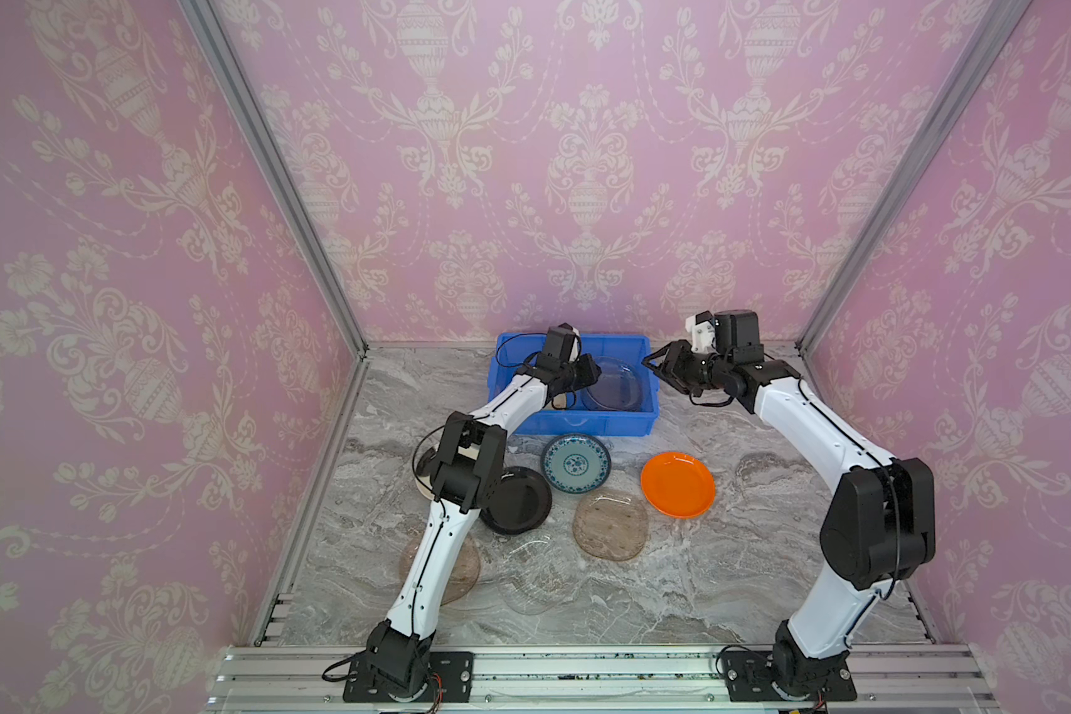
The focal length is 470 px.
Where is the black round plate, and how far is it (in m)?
(509, 499), 0.937 m
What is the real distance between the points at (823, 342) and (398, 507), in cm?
111.5
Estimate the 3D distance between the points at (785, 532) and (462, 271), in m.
0.892
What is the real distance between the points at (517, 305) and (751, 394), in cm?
67.8
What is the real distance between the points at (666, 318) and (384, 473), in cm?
77.2
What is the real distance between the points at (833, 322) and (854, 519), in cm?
84.1
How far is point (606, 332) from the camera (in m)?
1.252
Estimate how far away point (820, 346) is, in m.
1.225
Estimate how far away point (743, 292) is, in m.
1.152
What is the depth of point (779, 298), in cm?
116.3
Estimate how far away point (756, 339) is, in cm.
70.6
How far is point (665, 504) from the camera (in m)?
0.930
